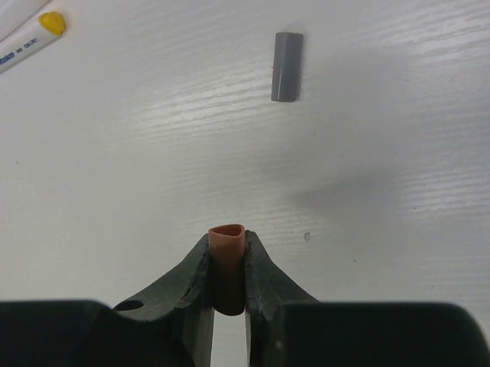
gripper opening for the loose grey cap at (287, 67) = 0.013 meters
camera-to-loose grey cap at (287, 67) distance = 0.156 meters
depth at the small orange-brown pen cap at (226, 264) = 0.118 meters
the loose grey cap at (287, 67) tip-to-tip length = 0.030 meters
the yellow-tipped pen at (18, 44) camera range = 0.199 meters
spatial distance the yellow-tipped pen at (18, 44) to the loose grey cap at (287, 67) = 0.163 meters
